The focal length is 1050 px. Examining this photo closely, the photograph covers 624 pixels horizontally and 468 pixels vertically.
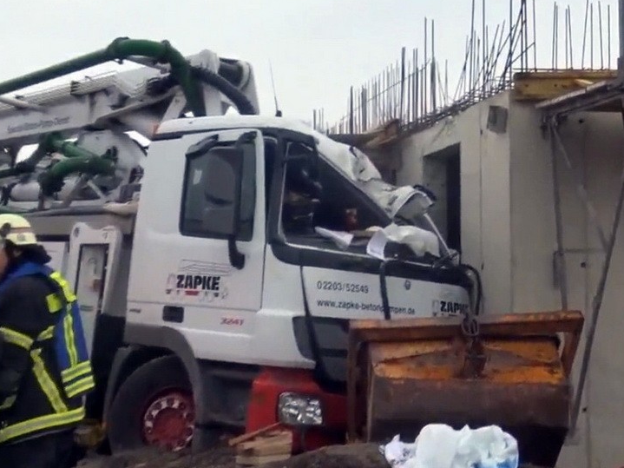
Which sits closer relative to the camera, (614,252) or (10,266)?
(10,266)

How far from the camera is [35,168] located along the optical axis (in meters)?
9.26

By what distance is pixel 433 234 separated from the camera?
7167mm

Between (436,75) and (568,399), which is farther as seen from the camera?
(436,75)

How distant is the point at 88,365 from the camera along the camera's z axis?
4.90m

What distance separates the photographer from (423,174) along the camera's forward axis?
371 inches

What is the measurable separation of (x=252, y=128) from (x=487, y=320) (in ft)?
6.07

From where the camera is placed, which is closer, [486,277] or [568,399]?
[568,399]

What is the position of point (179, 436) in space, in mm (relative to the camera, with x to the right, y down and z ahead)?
(-830, 1266, 6553)

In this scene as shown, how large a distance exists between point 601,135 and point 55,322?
493 cm

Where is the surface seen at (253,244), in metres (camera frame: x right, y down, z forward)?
(-0.34, 0.06, 6.21)

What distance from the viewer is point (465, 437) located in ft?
17.1

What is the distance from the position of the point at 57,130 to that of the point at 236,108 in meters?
1.95

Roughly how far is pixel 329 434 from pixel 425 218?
6.16ft

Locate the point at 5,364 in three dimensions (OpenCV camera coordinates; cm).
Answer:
(-131, 56, 443)

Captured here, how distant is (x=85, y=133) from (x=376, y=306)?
3521 millimetres

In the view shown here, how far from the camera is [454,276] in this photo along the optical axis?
23.2ft

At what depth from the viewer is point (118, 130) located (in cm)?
851

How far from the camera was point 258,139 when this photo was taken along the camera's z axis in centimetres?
633

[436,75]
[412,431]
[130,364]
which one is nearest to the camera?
[412,431]

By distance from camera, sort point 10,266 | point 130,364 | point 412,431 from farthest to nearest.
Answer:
point 130,364, point 412,431, point 10,266

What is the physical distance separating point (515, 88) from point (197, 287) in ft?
9.96

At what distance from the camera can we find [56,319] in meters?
4.72
